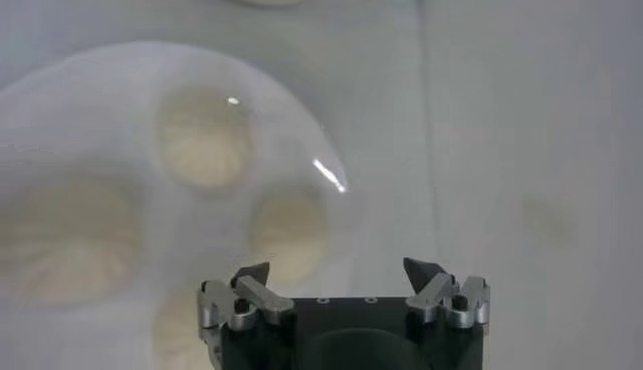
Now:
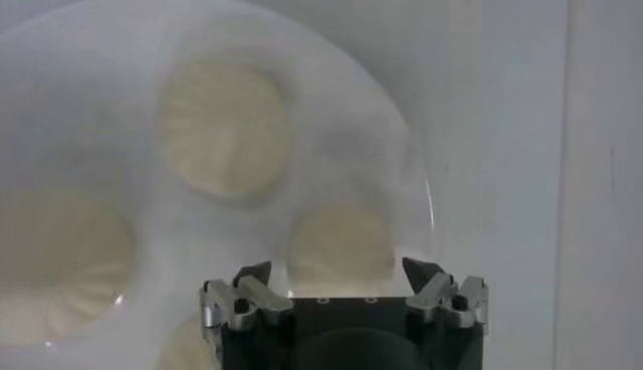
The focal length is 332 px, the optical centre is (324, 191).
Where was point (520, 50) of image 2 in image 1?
[398, 95]
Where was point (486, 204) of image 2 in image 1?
[386, 199]
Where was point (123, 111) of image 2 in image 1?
[132, 123]
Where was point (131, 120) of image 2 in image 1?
[137, 130]
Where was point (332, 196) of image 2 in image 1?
[281, 190]
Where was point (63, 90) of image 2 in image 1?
[92, 107]
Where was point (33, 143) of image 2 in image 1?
[66, 144]
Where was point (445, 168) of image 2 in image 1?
[357, 172]
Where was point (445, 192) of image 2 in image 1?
[358, 189]
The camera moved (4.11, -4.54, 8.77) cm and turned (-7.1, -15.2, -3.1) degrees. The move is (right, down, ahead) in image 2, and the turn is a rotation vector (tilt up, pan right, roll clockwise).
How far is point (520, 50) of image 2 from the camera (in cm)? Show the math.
Match in image 1: (398, 95)
Lens distortion: small
Without the rotation = (398, 95) rotated by (7.1, 15.2, 3.1) degrees = (513, 42)
Disparity in y = 42 - 50 = -8 px, too small to triangulate
Estimated depth ≈ 30.8 cm
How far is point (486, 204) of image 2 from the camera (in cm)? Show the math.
Match in image 1: (386, 199)
Lens distortion: small
Without the rotation = (386, 199) rotated by (7.1, 15.2, 3.1) degrees = (485, 163)
Disparity in y = 163 - 204 = -41 px
Pixels from centre = 163 - 191 = -28 px
Depth = (focal length * move down - pixels from centre * move ahead) / disparity = (332 * (-4.54) - (-28) * 8.77) / (-41) = (-1507.28 - (-245.56)) / (-41) = -1261.72 / (-41) = 30.8 cm
